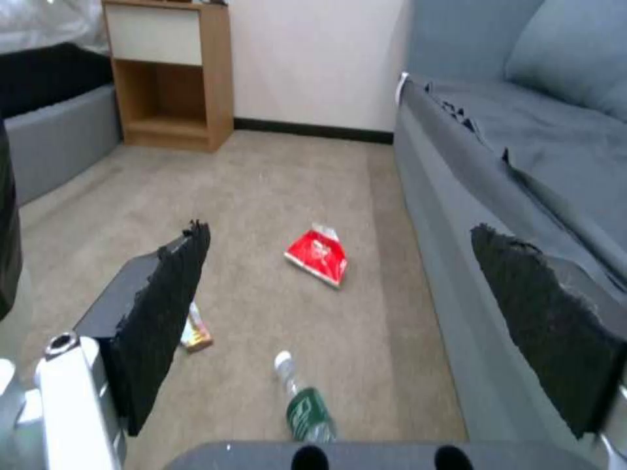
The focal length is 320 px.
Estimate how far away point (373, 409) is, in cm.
54.2
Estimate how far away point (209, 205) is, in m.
1.023
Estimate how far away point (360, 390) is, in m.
0.566
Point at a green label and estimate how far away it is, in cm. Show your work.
Position in the image: (307, 412)
Opposite edges: (288, 424), (322, 401)
Apparent size = √((322 - 288)² + (424 - 401)²) = 41 px
Physical size ≈ 5.7 cm
Depth = focal length × physical size / apparent size = 320 × 5.7 / 41 = 44.5 cm
